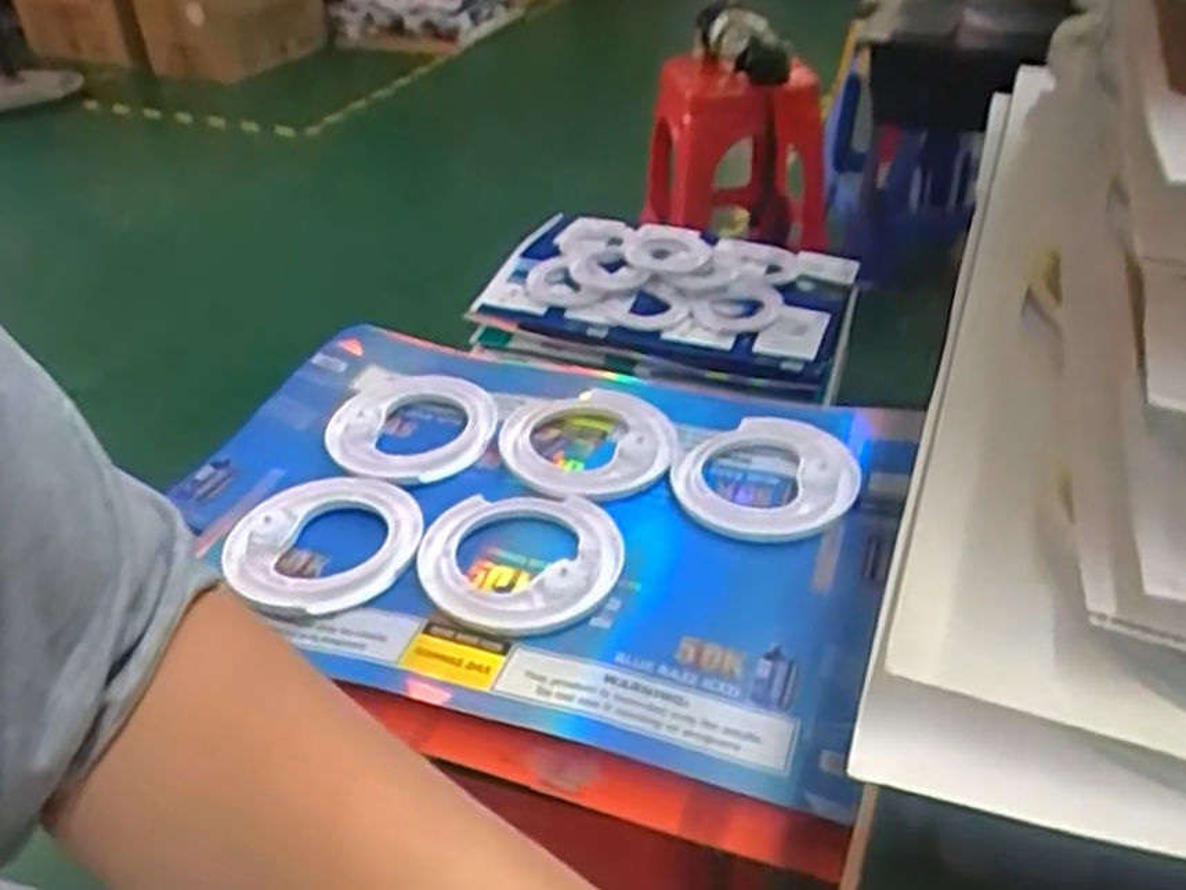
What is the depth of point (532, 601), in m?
0.665
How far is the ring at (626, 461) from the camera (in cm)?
77.6
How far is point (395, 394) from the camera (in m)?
0.801
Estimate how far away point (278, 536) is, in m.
0.704
